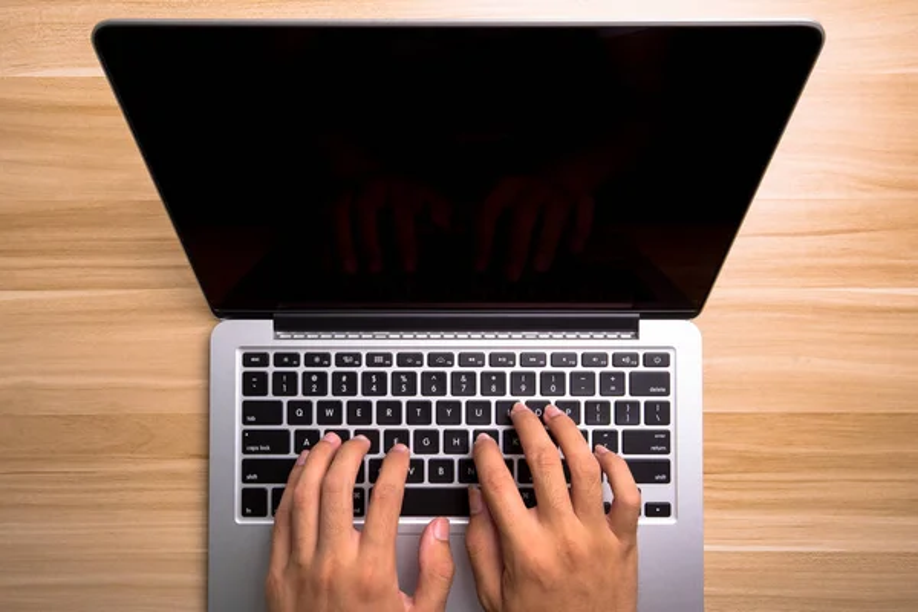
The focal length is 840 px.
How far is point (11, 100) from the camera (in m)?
0.542
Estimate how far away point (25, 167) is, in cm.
54.5
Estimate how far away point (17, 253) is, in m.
0.548
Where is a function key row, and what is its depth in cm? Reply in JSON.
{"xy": [450, 358], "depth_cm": 53.5}
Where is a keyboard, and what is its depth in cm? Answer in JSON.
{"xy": [449, 418], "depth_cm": 53.3}
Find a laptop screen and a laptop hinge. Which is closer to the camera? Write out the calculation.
Laptop screen: at (456, 156), depth ≈ 42.1 cm
Laptop hinge: at (455, 326), depth ≈ 53.7 cm
Depths: 42.1 < 53.7
Answer: laptop screen
